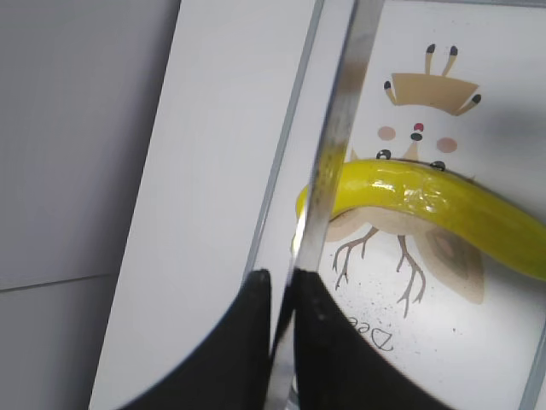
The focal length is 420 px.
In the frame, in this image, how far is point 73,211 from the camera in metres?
0.416

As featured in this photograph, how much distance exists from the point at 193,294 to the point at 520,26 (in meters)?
0.338

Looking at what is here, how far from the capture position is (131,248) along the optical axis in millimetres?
434

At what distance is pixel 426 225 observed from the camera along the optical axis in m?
0.302

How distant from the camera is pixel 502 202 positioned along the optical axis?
262mm

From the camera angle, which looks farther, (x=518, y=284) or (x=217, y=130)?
(x=217, y=130)

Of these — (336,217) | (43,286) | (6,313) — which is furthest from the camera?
(43,286)

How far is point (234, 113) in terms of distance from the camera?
15.35 inches

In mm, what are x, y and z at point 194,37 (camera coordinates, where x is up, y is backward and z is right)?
(151, -418, -77)

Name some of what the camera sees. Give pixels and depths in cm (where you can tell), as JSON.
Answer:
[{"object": "banana", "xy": [444, 206], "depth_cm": 26.7}, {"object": "blade", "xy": [337, 145]}]

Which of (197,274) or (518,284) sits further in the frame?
(197,274)

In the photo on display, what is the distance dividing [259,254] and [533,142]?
0.218 m

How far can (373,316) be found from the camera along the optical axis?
1.030 feet

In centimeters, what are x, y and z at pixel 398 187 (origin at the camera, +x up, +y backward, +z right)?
(0.2, -28.0, 8.3)

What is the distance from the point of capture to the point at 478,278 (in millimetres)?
285

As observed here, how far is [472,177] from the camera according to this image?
0.957 feet

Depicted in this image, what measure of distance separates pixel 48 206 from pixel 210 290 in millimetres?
168

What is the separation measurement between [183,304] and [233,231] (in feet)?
0.288
